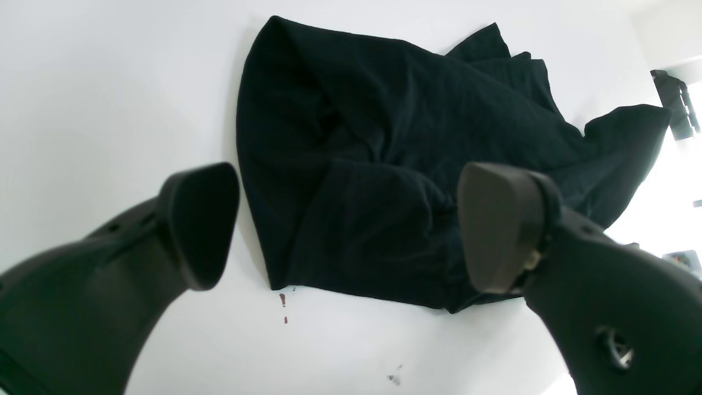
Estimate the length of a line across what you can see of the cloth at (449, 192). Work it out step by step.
Real span: about 30.0 cm
Edge pixels: (446, 308), (455, 47)
Span in the image = sqrt((455 - 446)^2 + (308 - 47)^2) = 261 px
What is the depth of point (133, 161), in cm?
20.6
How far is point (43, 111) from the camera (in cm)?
19.0
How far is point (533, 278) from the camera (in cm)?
7.6
